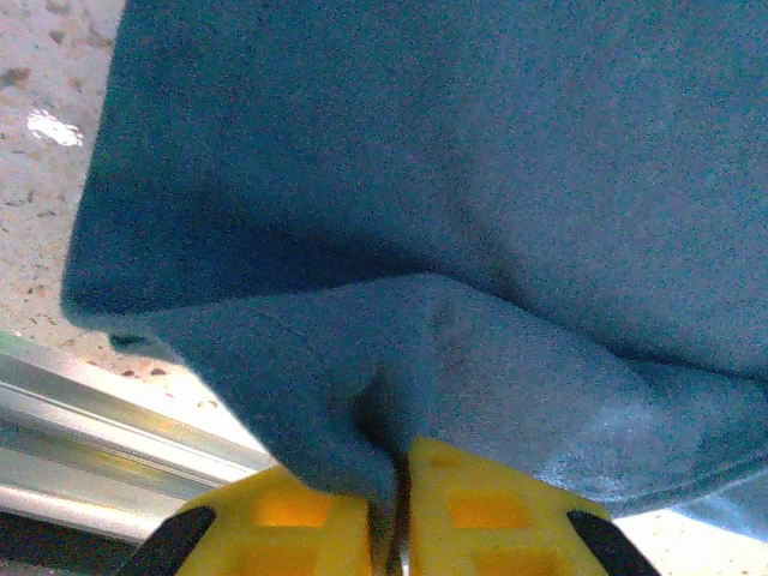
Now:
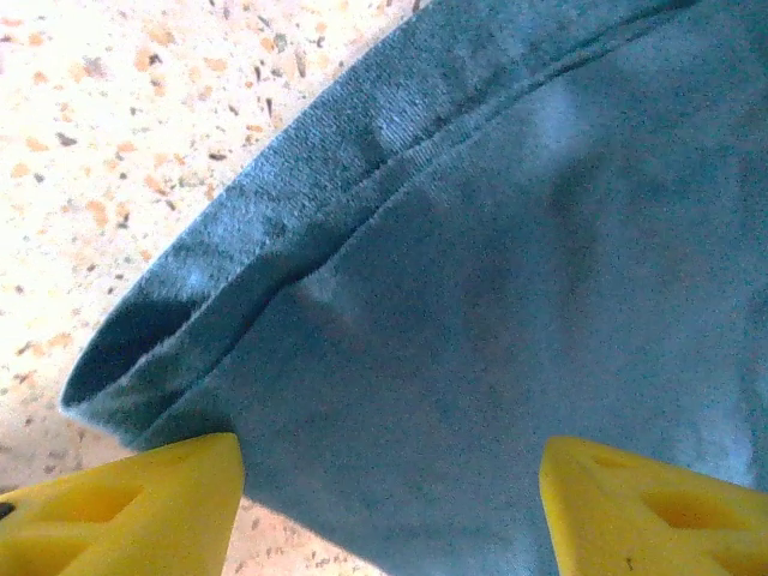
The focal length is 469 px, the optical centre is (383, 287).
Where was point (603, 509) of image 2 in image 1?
on the gripper
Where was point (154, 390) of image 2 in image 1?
moved
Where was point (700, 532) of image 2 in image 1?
on the gripper
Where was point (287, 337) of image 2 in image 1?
moved
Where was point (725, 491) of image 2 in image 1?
on the gripper
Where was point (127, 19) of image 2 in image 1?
out of view
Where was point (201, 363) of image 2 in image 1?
moved
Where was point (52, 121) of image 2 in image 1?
out of view
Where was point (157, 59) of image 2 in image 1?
out of view
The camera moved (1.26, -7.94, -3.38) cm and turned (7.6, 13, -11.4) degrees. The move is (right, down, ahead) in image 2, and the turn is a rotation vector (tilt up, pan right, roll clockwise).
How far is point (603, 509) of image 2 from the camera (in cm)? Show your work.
Match in image 1: it moves with the camera, so can't triangulate
Depth by eye ≈ 6.8 cm
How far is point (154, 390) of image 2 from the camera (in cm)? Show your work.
Match in image 1: it moved, so can't triangulate
Depth by eye ≈ 9.0 cm
